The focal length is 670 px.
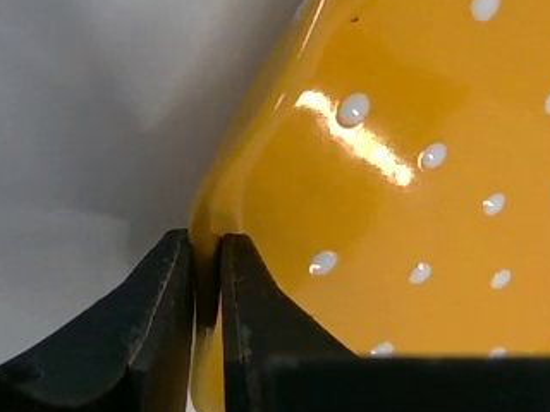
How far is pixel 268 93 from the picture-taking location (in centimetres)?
13.3

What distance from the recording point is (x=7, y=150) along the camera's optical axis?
128 millimetres

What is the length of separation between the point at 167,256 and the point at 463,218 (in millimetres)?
84

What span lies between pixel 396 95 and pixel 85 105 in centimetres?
6.5

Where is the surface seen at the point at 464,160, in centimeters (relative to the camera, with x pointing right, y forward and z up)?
(4.5, 16.3, 1.1)

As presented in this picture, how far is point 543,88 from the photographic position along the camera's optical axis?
0.531 feet

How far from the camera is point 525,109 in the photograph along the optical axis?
16.3cm

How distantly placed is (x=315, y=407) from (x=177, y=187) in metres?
0.117

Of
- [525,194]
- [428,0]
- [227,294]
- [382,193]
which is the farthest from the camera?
[525,194]

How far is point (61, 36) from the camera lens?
0.122 m

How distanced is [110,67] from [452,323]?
121 mm

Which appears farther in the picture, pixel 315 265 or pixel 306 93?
pixel 315 265

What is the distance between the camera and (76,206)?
0.141m

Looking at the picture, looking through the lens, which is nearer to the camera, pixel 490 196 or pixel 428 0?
pixel 428 0

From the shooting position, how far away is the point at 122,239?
14.9 centimetres

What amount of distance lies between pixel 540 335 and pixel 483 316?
0.097ft

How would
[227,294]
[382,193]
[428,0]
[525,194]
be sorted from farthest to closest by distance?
[525,194], [382,193], [428,0], [227,294]

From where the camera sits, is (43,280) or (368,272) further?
(368,272)

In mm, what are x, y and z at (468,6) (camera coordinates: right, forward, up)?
(40, 141, 42)

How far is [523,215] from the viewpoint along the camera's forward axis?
0.182 meters

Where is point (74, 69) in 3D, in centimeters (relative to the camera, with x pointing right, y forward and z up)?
(-3.9, 12.6, 2.6)

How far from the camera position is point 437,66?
0.146m
